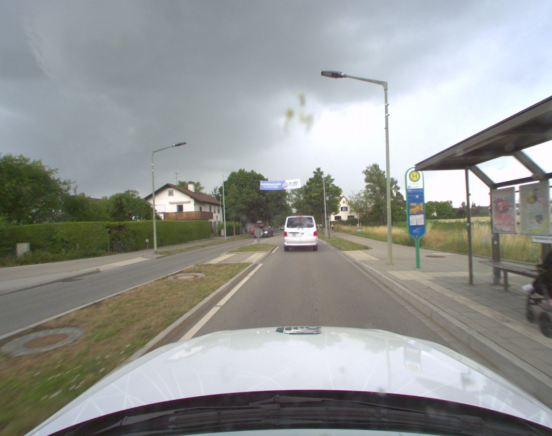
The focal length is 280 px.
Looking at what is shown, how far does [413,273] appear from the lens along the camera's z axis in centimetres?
697

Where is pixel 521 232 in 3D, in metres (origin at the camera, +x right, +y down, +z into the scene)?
(4.50, 0.27, 4.77)

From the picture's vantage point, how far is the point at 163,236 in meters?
22.7

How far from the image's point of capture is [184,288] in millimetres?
6791

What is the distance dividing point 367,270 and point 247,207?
2764 cm

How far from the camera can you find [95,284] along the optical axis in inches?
338

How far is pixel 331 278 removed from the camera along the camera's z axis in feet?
24.6

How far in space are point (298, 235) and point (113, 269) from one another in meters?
8.46

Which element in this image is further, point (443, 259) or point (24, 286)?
point (443, 259)

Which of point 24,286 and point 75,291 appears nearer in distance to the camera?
point 75,291

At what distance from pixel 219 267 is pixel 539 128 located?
9.10m

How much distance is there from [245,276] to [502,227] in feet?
20.7

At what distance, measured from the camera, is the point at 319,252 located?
14.6m

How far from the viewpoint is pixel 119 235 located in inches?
709

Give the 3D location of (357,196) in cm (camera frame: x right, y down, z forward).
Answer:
(2379, -615, 7849)

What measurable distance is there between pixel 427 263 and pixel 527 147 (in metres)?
5.12

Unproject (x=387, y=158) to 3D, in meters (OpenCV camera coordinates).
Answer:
(3.70, -1.92, 8.90)

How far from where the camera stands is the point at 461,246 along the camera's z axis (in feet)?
39.7

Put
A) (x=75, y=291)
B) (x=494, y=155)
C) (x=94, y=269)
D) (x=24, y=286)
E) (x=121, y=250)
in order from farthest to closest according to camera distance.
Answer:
(x=121, y=250) → (x=94, y=269) → (x=24, y=286) → (x=75, y=291) → (x=494, y=155)

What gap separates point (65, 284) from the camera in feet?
30.0

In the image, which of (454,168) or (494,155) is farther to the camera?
(454,168)

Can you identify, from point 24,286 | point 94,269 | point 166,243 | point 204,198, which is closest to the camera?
point 24,286

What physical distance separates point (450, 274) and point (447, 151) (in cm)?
379
